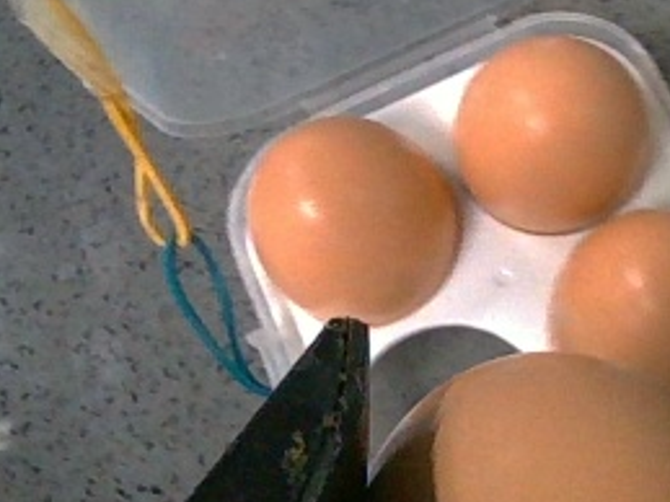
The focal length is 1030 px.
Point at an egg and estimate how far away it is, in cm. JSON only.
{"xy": [353, 213], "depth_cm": 20.1}
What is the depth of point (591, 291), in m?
0.19
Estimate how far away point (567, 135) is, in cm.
20.3
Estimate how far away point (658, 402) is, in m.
0.09
